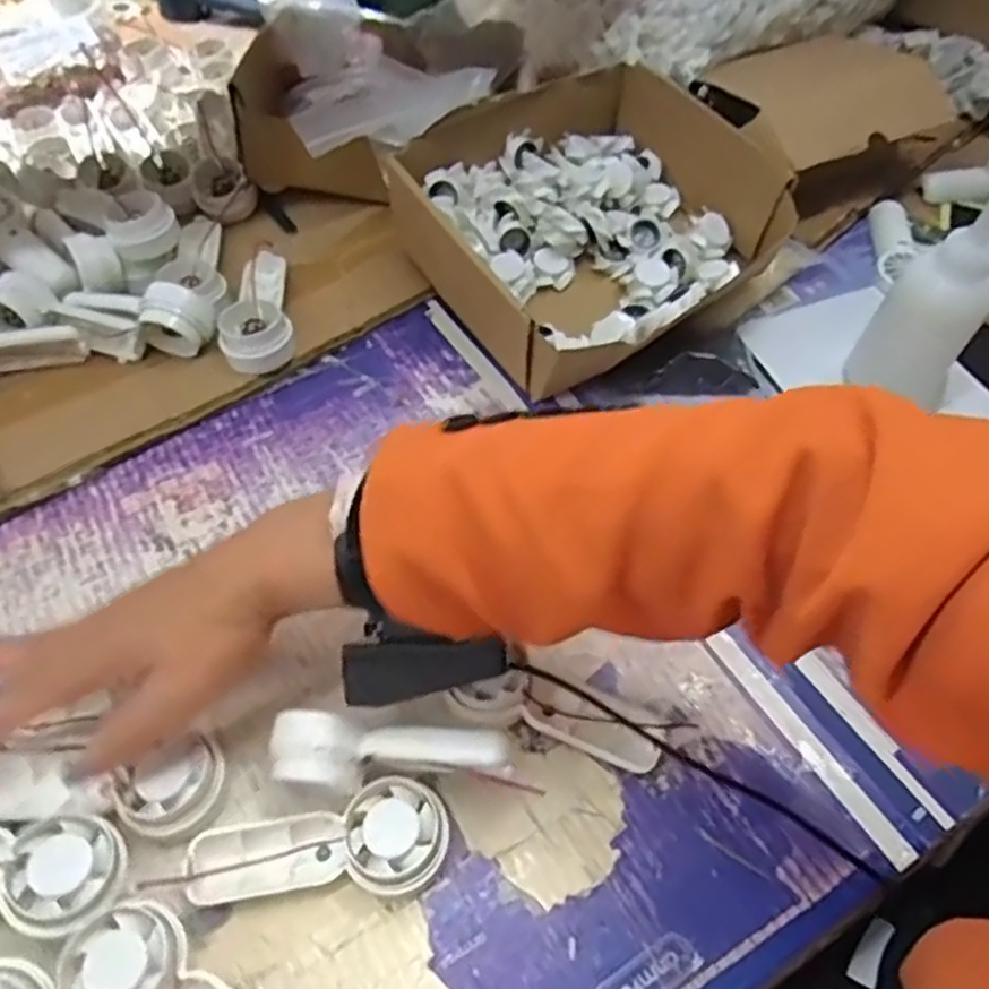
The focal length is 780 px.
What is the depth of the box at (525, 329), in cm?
53.7
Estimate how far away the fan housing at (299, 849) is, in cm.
34.0
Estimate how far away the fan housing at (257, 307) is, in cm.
54.2
